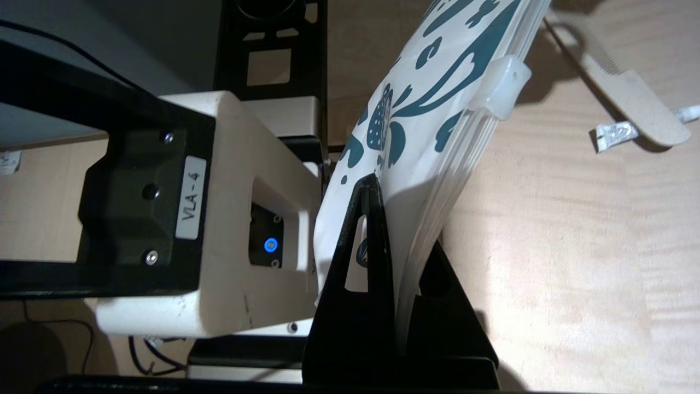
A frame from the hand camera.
Find the depth of the zip slider near (506, 88).
A. 68 mm
B. 32 mm

A

What is the longest measurement of the zip slider near (506, 88)?

12 mm

